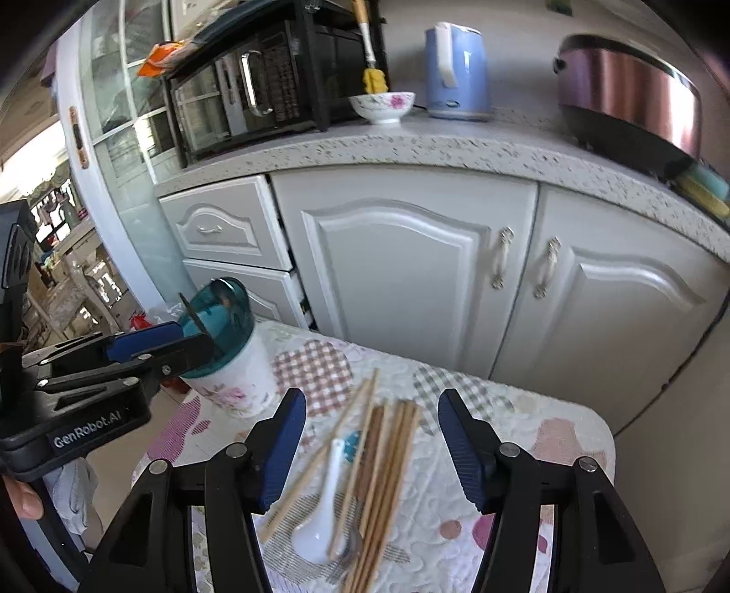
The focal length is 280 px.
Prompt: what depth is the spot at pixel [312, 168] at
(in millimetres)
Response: around 397 millimetres

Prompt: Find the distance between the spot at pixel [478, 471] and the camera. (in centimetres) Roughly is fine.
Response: around 7 centimetres

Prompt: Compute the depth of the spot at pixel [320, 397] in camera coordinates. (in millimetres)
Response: around 345 millimetres

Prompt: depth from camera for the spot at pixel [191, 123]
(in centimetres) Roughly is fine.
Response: around 53 centimetres

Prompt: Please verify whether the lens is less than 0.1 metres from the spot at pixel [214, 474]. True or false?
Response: true

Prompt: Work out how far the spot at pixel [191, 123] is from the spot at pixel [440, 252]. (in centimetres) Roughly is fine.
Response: around 78 centimetres

